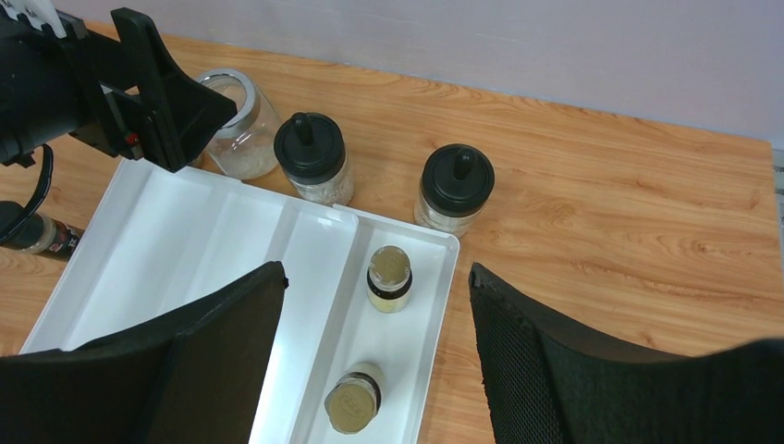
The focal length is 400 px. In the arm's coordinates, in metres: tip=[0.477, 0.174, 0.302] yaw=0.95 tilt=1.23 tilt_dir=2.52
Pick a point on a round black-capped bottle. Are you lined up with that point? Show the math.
Round black-capped bottle: at (459, 176)
Going straight down, the gripper lands at: (382, 335)
Gap right in the image ≈ 0.065 m
Gap up in the image ≈ 0.118 m
Image right, in the arm's axes = (cos(yaw), sin(yaw)) = (cos(0.95), sin(0.95)) = (0.582, 0.813)
Image up, in the arm's axes = (-sin(yaw), cos(yaw)) = (-0.813, 0.582)
Move = gap right * image right + gap up * image up = 0.065 * (0.582, 0.813) + 0.118 * (-0.813, 0.582) = (-0.058, 0.122) m
Target = tip + move = (0.477, 0.174) + (-0.058, 0.122) = (0.419, 0.296) m
Length of the move = sqrt((-0.058)^2 + 0.122^2) = 0.135 m
Lined up (within 0.02 m)? 0.135 >= 0.02, so no
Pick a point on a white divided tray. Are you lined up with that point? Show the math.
White divided tray: at (186, 228)
Going straight down, the gripper lands at: (382, 335)
Gap right in the image ≈ -0.218 m
Gap up in the image ≈ 0.112 m
Image right, in the arm's axes = (cos(yaw), sin(yaw)) = (cos(0.95), sin(0.95)) = (0.582, 0.813)
Image up, in the arm's axes = (-sin(yaw), cos(yaw)) = (-0.813, 0.582)
Move = gap right * image right + gap up * image up = -0.218 * (0.582, 0.813) + 0.112 * (-0.813, 0.582) = (-0.218, -0.112) m
Target = tip + move = (0.477, 0.174) + (-0.218, -0.112) = (0.259, 0.062) m
Length of the move = sqrt((-0.218)^2 + (-0.112)^2) = 0.245 m
Lined up (within 0.02 m)? 0.245 >= 0.02, so no
